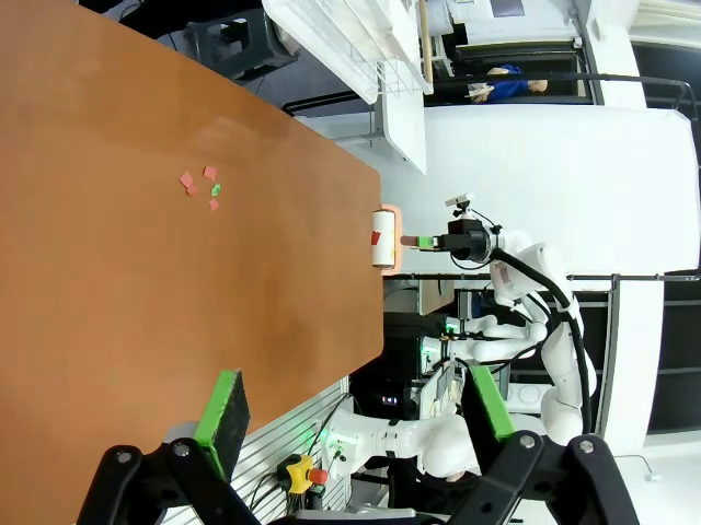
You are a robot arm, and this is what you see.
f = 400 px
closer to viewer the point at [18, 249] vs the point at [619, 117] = point at [18, 249]
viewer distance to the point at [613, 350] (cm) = 268
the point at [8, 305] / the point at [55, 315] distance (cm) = 6
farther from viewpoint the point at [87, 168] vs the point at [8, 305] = point at [87, 168]
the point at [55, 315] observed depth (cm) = 32
